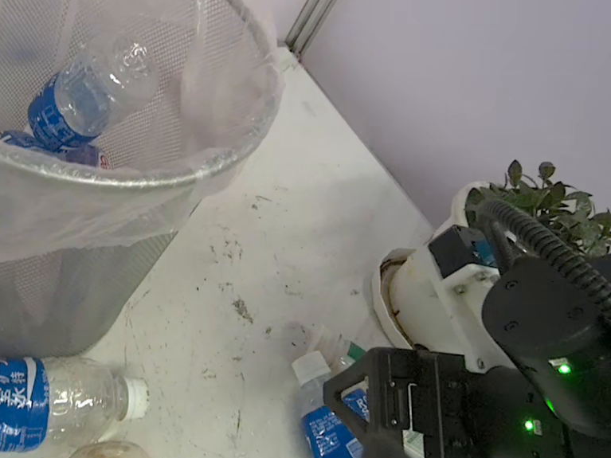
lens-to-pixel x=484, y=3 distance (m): 0.794
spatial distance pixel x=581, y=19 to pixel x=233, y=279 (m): 0.493
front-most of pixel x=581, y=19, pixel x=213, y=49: pixel x=213, y=49
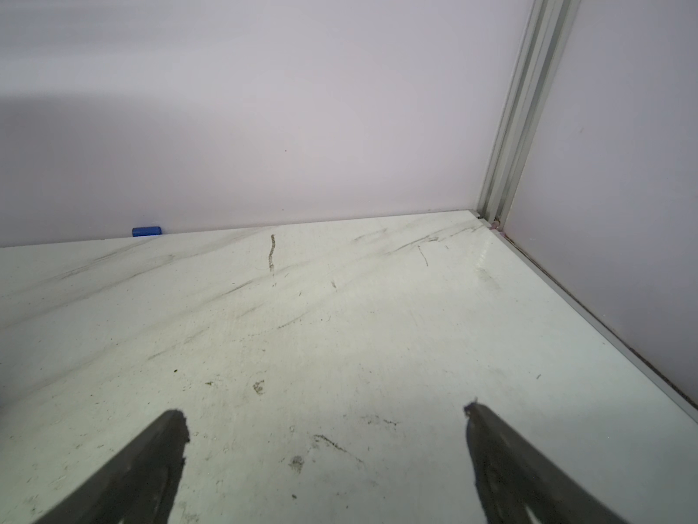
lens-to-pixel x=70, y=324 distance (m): 0.243
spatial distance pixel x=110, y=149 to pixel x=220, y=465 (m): 0.358
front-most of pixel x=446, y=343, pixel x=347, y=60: pixel x=446, y=343
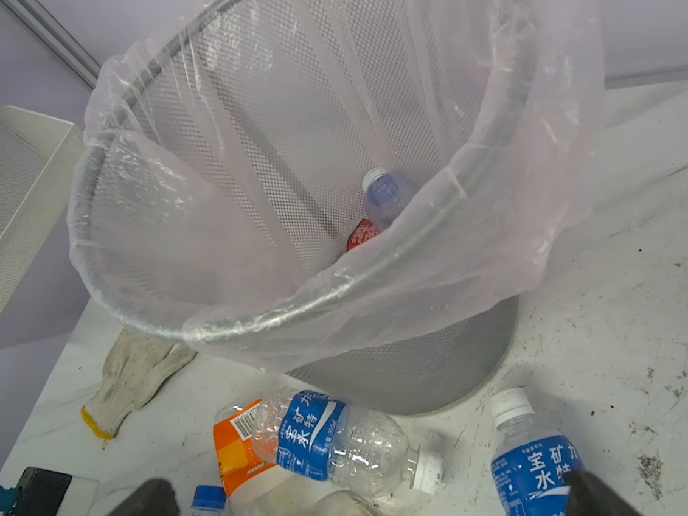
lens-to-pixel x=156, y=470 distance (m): 0.480
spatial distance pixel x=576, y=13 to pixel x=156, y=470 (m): 0.546
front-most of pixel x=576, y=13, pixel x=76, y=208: pixel x=576, y=13
